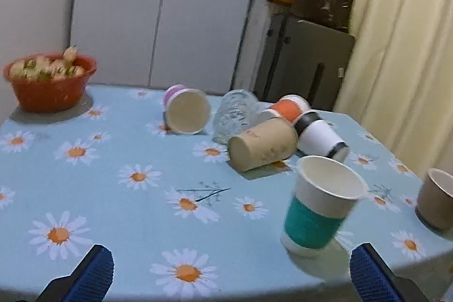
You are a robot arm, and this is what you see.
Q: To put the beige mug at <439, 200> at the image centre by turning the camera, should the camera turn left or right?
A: Right.
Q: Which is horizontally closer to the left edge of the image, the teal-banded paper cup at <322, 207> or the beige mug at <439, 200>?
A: The teal-banded paper cup.
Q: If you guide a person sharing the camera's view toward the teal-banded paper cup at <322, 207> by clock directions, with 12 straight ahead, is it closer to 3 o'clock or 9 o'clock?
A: 3 o'clock.
